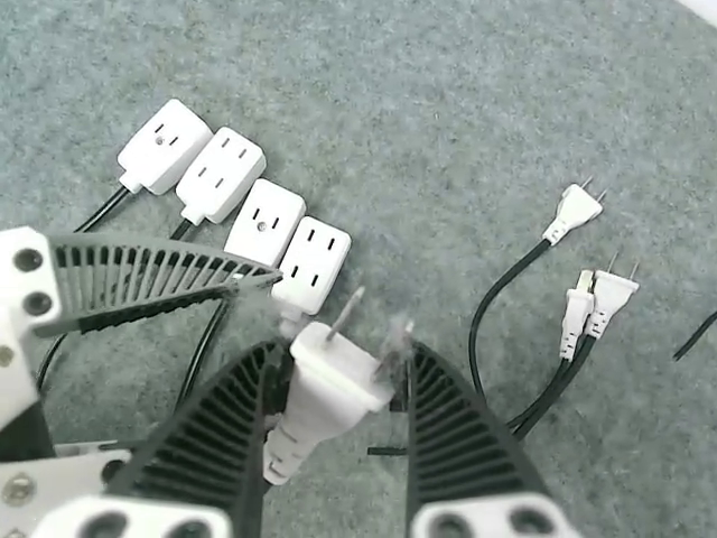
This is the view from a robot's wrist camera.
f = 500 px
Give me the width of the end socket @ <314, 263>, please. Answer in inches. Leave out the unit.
1.2
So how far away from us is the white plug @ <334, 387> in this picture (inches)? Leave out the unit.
4.5
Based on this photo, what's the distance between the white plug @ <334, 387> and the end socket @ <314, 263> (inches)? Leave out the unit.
6.2
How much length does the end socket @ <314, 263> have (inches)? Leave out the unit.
1.9
